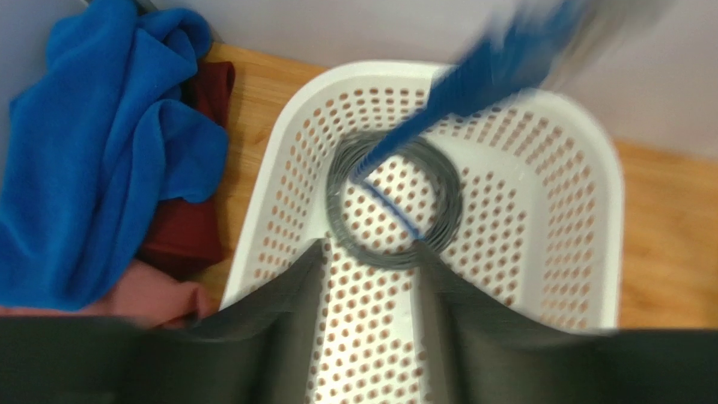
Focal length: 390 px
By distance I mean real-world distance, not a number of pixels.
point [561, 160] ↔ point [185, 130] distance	291 millimetres.
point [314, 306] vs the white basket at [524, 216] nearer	Point [314, 306].
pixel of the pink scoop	Pink scoop not found.
